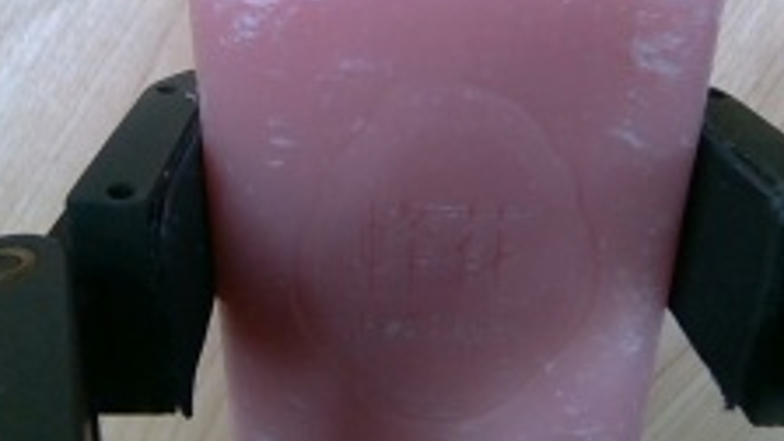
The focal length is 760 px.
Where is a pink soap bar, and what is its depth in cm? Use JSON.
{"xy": [453, 19], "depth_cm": 7.0}
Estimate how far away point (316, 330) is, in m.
0.082
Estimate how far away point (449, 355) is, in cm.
8.2
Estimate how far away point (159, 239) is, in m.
0.070
